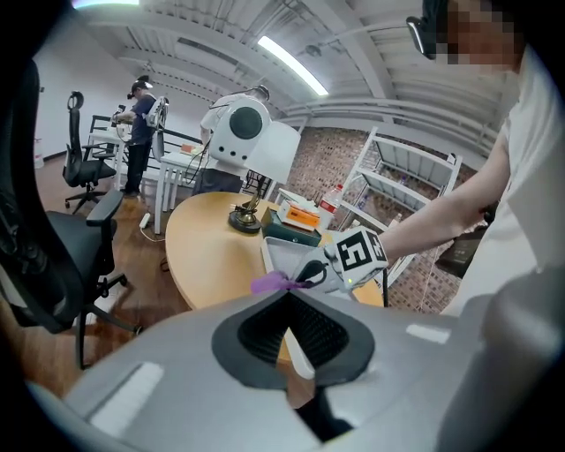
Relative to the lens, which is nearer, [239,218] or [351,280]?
[351,280]

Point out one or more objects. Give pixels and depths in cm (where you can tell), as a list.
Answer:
- cloth (268,283)
- tray (280,253): 41.8 cm

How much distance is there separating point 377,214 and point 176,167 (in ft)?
7.318

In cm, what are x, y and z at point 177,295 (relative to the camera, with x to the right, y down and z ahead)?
(-77.1, 51.7, 74.7)

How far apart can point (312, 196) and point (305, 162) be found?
827 mm

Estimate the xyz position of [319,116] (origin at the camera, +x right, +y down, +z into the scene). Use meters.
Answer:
(0.792, -2.451, 2.467)

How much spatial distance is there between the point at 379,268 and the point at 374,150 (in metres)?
2.208

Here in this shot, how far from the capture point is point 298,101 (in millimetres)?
2448

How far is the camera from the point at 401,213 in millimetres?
1319

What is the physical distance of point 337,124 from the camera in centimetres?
213.3

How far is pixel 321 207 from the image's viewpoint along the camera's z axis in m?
0.694

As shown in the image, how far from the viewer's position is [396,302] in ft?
3.902

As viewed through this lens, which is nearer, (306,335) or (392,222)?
(306,335)

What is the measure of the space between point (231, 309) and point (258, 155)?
0.391 metres

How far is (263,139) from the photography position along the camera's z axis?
1.180 ft

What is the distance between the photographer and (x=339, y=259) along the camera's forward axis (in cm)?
21.5

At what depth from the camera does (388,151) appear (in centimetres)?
114.5

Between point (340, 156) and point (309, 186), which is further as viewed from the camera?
point (309, 186)
